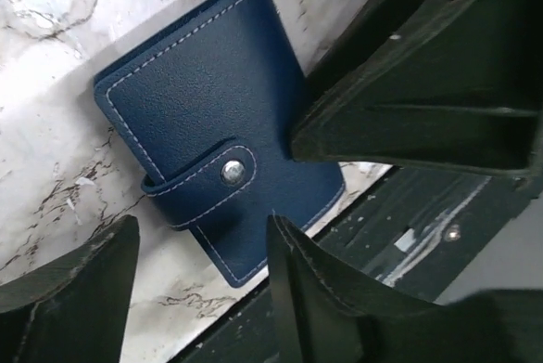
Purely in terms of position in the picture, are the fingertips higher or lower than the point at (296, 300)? higher
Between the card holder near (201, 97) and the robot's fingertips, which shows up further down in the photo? the robot's fingertips
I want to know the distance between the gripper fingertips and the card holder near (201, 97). 4.6 centimetres
